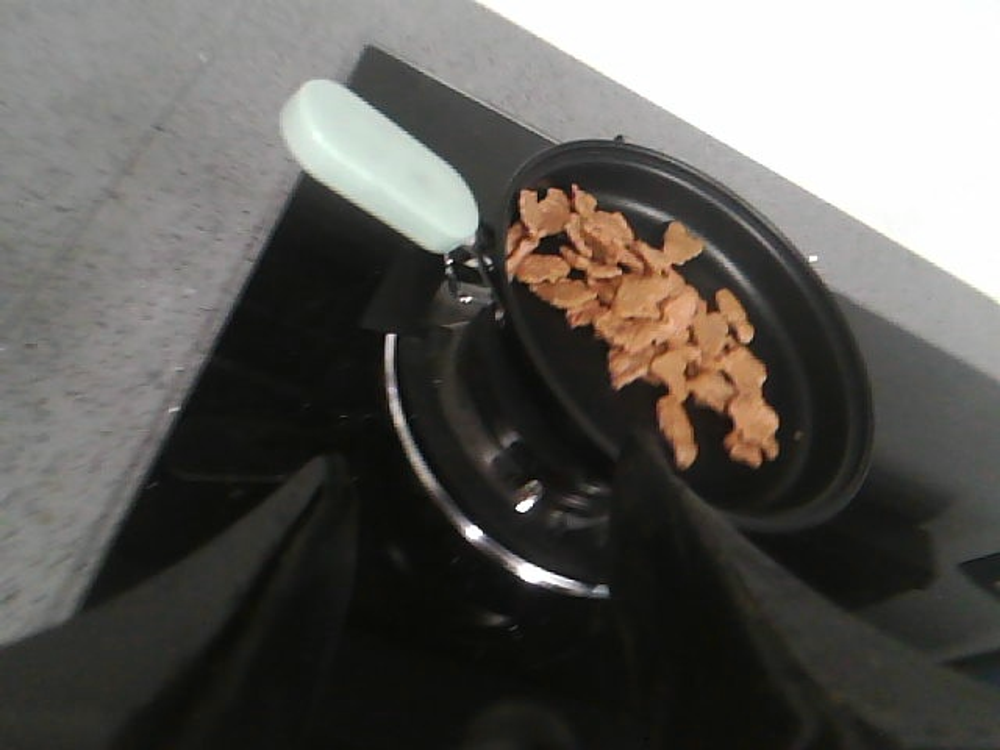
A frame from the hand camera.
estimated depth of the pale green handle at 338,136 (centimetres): 20.3
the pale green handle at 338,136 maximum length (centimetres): 6.5
